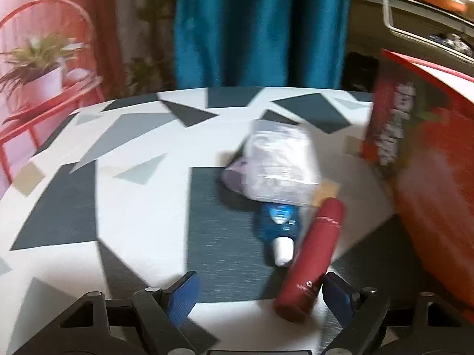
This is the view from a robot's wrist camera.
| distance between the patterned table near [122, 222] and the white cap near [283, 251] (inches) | 5.3 |
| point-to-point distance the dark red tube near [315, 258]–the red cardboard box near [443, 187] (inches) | 4.1 |
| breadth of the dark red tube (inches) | 0.9 |
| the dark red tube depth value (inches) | 6.5 |
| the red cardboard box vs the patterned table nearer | red cardboard box |
